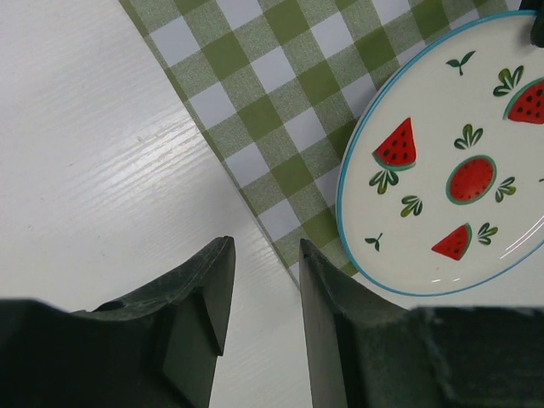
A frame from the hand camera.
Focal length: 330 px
Q1. gripper needs to line up with the plate at (440, 193) — move left or right?
A1. right

Q2. Is the straight-line separation between the cloth at (276, 78) and the gripper's fingertips at most 6.6 centimetres?
A2. nope

Q3. Does pushing the gripper 5 centimetres ahead make its fingertips overshoot the plate at (440, 193)?
A3. nope

Q4. Moving the plate at (440, 193) toward the cloth at (276, 78): up or down, as seen in the picture?
A4. up

